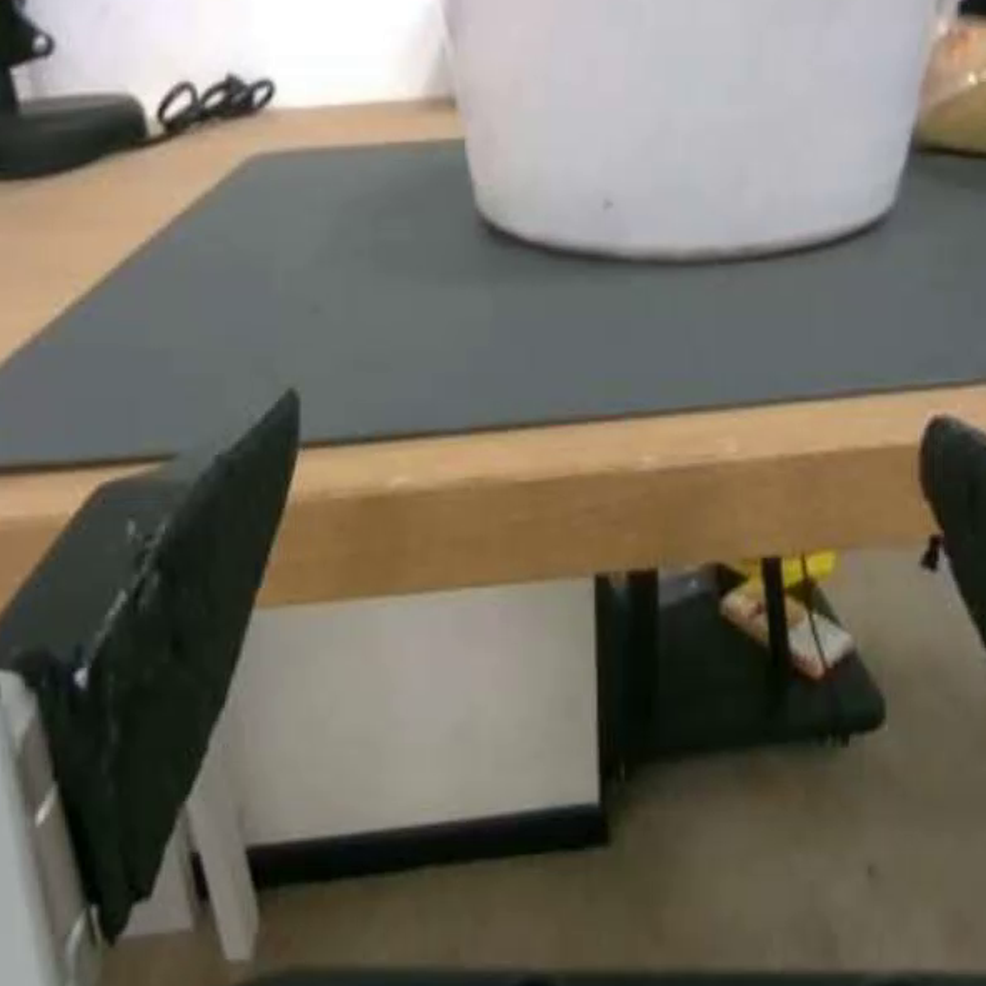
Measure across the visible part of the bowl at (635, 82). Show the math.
Physical size ≈ 19.5 cm
Edges: (455, 100), (932, 54)
Size in pixels = √((932 − 455)² + (100 − 54)²) = 479 px
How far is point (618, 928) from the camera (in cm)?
103.0
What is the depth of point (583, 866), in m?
1.097
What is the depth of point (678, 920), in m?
1.033
